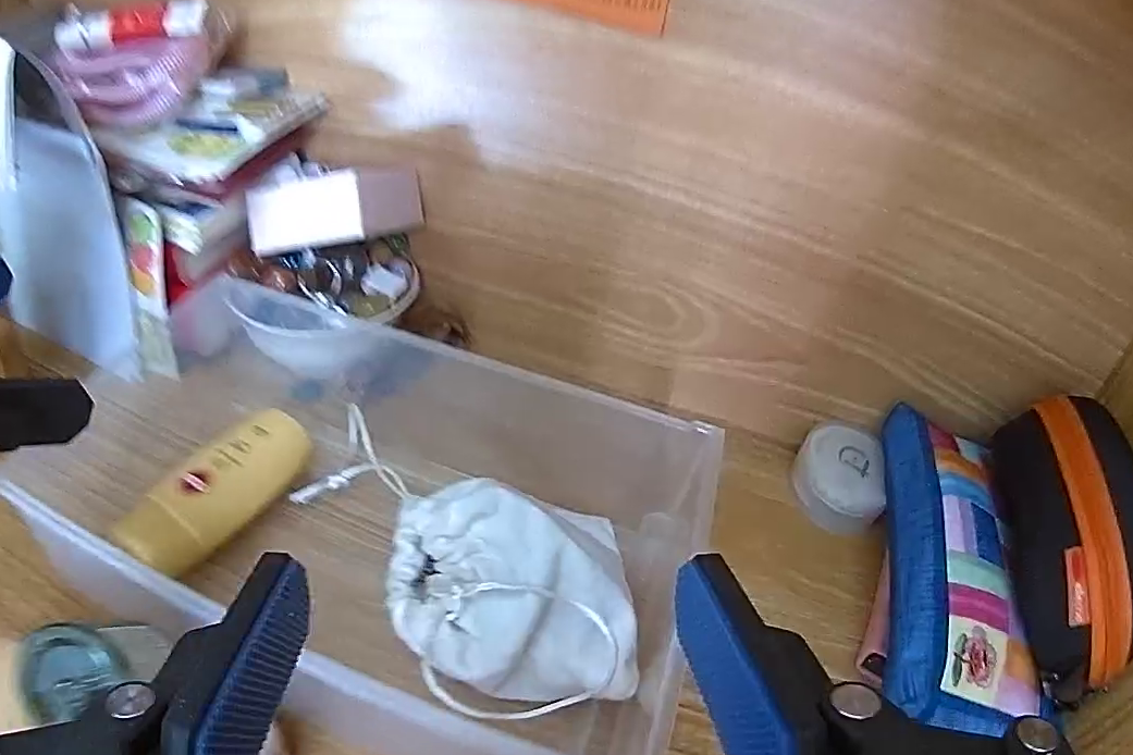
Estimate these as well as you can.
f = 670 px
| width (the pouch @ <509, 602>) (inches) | 3.8 |
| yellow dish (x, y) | not visible |
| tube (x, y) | <216, 493> |
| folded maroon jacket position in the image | no folded maroon jacket in this image |
